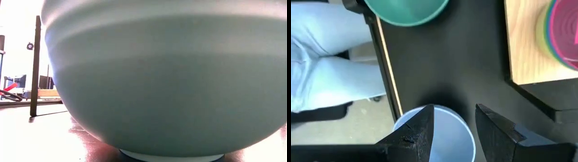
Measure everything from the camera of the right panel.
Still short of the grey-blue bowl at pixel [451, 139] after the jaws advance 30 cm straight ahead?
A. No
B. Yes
A.
